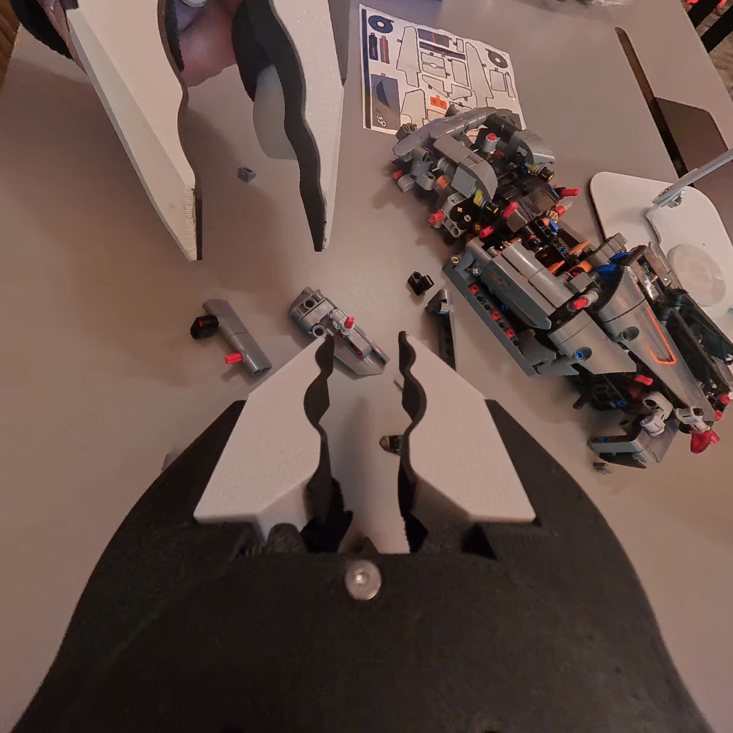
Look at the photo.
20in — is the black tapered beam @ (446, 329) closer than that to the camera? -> yes
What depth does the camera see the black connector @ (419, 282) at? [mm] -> ~207mm
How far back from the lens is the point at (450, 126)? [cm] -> ~21.0cm
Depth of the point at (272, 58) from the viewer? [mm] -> ~122mm
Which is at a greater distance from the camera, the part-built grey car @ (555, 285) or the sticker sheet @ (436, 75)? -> the sticker sheet
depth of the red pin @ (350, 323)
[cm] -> ~17.5cm
